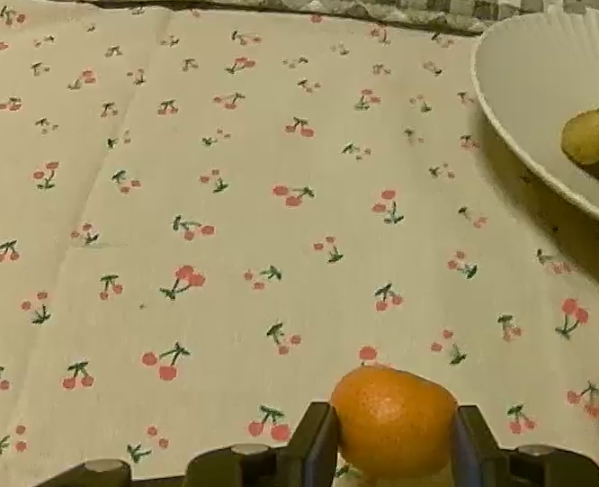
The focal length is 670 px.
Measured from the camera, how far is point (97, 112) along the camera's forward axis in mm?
320

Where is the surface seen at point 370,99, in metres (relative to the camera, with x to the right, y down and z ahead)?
(0.035, -0.074, 0.337)

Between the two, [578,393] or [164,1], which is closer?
[578,393]

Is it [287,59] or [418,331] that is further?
[287,59]

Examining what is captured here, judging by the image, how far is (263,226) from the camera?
0.28m

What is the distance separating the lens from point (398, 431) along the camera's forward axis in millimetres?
151

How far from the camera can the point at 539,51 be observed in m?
0.34

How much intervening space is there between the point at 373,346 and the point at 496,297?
54 mm

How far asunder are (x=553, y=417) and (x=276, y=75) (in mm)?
228

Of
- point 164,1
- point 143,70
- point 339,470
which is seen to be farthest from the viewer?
point 164,1

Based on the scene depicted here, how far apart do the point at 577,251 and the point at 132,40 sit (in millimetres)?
268

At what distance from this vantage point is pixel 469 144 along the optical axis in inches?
12.76

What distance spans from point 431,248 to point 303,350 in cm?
7.1

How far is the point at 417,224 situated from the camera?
275 millimetres

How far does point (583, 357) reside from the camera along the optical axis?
9.31 inches

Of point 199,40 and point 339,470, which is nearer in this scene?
point 339,470

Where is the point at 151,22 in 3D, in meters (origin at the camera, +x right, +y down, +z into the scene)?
(-0.091, -0.132, 0.383)

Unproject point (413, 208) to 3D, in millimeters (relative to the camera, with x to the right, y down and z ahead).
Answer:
(48, -15, 282)

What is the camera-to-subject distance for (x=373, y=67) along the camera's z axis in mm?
361

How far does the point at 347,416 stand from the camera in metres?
0.16

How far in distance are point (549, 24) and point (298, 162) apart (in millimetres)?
176

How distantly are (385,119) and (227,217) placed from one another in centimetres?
10.0

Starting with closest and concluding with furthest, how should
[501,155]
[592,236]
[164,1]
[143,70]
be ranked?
[592,236] < [501,155] < [143,70] < [164,1]
